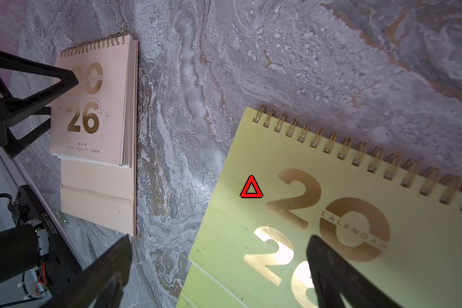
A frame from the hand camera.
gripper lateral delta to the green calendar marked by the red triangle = Right 26 millimeters
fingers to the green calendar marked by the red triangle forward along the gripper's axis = 48 millimeters
